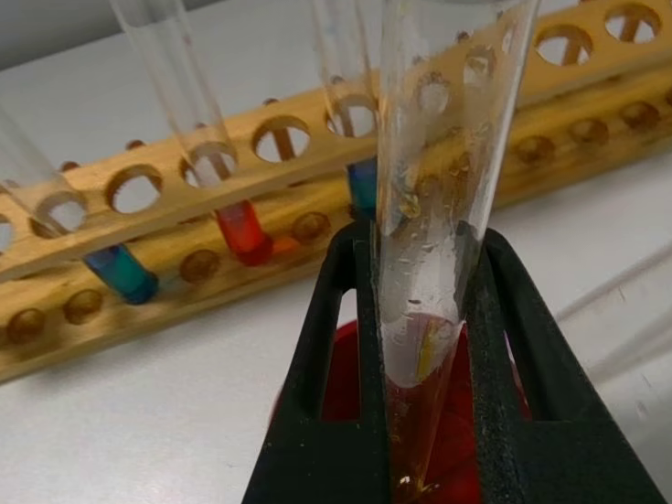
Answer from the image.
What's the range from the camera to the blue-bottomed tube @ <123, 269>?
267 millimetres
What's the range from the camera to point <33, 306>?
299 millimetres
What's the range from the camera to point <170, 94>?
188 millimetres
